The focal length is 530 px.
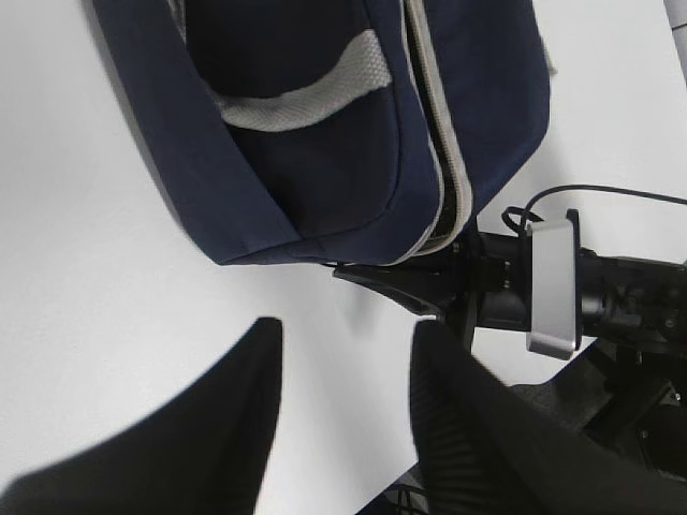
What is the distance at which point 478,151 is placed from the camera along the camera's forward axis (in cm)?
23.9

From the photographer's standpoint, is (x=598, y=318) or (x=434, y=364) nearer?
(x=434, y=364)

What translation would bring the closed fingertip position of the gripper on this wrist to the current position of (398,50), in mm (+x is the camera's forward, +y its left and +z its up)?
(54, -16, 94)

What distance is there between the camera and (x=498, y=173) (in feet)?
0.788

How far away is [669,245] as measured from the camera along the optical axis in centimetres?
63.3

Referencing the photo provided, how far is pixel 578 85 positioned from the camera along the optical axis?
56.8cm

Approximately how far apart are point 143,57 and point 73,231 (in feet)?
0.444

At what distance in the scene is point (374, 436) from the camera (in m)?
0.445

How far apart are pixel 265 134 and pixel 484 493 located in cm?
18.8

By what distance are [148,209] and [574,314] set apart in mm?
275

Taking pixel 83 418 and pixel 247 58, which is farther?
pixel 83 418

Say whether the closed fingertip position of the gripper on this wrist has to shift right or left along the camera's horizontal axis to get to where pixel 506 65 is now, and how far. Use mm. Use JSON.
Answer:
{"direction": "right", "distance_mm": 68}

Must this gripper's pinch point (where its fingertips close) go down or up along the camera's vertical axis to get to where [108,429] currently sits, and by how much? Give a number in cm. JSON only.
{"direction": "down", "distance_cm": 9.4}

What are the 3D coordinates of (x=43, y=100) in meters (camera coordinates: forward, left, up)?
(0.339, 0.191, 0.088)

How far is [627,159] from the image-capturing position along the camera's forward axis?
603 mm

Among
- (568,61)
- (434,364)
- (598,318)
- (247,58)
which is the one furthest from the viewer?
(568,61)

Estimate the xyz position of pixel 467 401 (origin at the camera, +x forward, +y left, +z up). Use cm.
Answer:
(8.3, -1.9, -2.5)

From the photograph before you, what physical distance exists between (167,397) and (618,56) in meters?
0.585

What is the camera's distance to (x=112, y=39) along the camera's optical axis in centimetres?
30.8

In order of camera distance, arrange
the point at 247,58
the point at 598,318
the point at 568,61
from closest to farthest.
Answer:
the point at 247,58 < the point at 598,318 < the point at 568,61

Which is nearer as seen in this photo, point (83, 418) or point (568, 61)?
point (83, 418)

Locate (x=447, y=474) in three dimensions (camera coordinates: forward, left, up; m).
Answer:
(0.090, -0.017, -0.040)

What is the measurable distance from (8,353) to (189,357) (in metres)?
0.109

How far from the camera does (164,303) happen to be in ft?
1.213

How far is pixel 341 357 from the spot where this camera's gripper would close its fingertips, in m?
0.321

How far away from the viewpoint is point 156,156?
0.319 meters

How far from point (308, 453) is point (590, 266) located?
254mm
